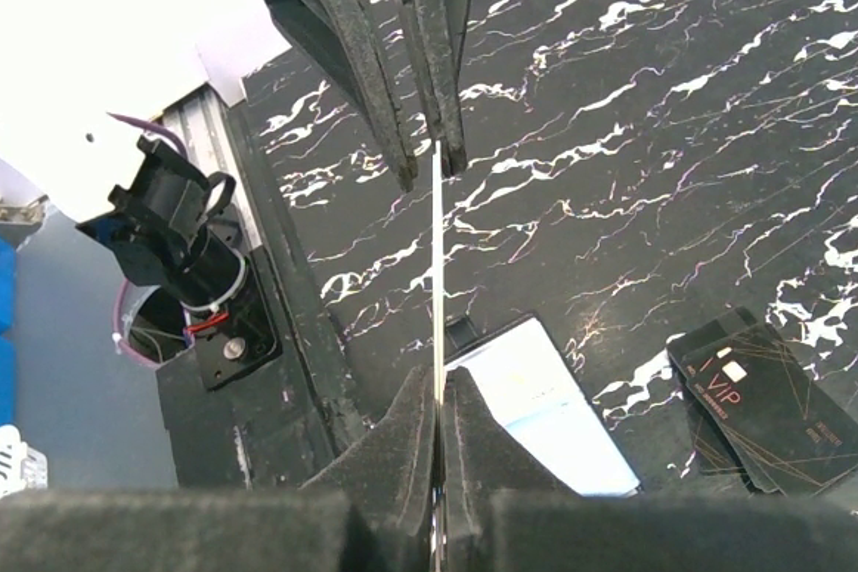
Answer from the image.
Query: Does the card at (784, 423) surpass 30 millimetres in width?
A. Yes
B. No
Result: A
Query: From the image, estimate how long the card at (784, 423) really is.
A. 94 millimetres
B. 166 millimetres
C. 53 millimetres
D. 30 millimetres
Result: A
